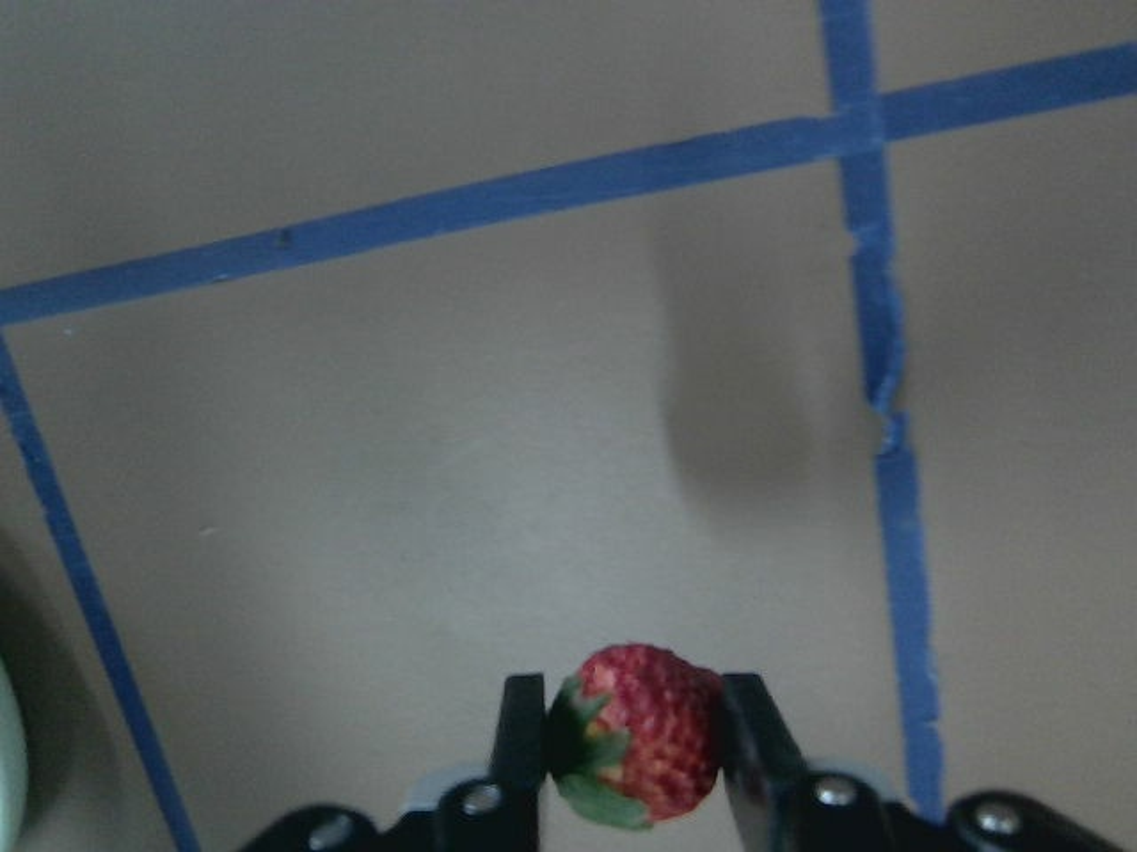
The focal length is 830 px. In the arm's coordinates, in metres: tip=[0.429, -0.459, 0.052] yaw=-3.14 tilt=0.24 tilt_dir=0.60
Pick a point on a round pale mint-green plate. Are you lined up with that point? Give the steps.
Round pale mint-green plate: at (13, 755)
Spot straight below the gripper: (633, 725)
Offset right in the image ≈ -0.198 m
Offset up in the image ≈ -0.060 m
Image right, in the arm's axes = (cos(yaw), sin(yaw)) = (cos(-3.14), sin(-3.14)) = (-1.000, -0.002)
Image up, in the arm's axes = (-sin(yaw), cos(yaw)) = (0.002, -1.000)
Move = offset right × image right + offset up × image up = -0.198 × (-1.000, -0.002) + (-0.060) × (0.002, -1.000) = (0.198, 0.060) m
New position = tip + move = (0.429, -0.459) + (0.198, 0.060) = (0.627, -0.399) m
Distance to move = √(0.198² + 0.060²) = 0.207 m
Lined up (within 0.02 m)? 0.207 ≥ 0.02, so no
